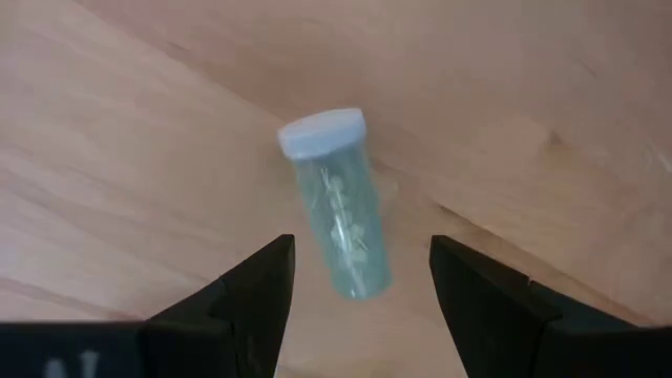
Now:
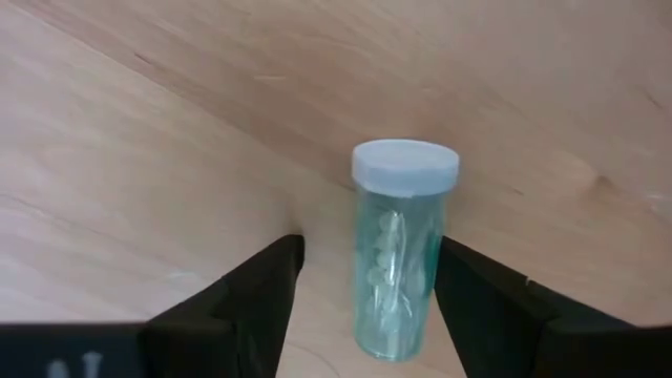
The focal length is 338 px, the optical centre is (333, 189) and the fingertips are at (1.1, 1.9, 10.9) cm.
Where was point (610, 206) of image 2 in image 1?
[563, 162]
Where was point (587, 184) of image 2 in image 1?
[542, 142]
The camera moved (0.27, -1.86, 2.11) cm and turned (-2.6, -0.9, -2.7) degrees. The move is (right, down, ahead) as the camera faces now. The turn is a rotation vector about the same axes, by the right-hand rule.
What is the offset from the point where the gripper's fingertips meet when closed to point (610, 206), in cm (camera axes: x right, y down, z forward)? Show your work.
Match in image 1: (563, 162)
Lens distortion: small
With the camera's turn undone = (563, 162) rotated by (2.6, 0.9, 2.7) degrees = (573, 157)
Disparity in y = 157 − 206 = -49 px
Pixels from centre = 157 − 189 = -32 px
Depth = (focal length × move down − pixels from centre × move ahead) ÷ disparity = (338 × (-1.86) − (-32) × 2.11) ÷ (-49) = (-628.68 − (-67.52)) ÷ (-49) = -561.16 ÷ (-49) = 11.5 cm
Right of the camera ≈ 9.6 cm
Down from the camera ≈ 0.6 cm
Offset = (right, down, depth) − fingertips = (9.6, 0.6, 11.5) − (1.1, 1.9, 10.9) = (8.5, -1.3, 0.6) cm
Is that point where the fingertips would close? no
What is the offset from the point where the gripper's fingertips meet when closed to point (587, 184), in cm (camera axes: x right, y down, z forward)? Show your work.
Match in image 1: (542, 142)
Lens distortion: small
With the camera's turn undone = (542, 142) rotated by (2.6, 0.9, 2.7) degrees = (553, 136)
Disparity in y = 136 − 184 = -48 px
Pixels from centre = 136 − 189 = -53 px
Depth = (focal length × move down − pixels from centre × move ahead) ÷ disparity = (338 × (-1.86) − (-53) × 2.11) ÷ (-48) = (-628.68 − (-111.83)) ÷ (-48) = -516.85 ÷ (-48) = 10.8 cm
Right of the camera = (x − centre x) × depth ÷ focal length = (587 − 333) × 10.8 ÷ 338 = 8.1 cm
Down from the camera = (y − centre y) × depth ÷ focal length = (184 − 189) × 10.8 ÷ 338 = -0.2 cm
Offset = (right, down, depth) − fingertips = (8.1, -0.2, 10.8) − (1.1, 1.9, 10.9) = (7.0, -2.1, -0.1) cm
Is that point where the fingertips would close? no
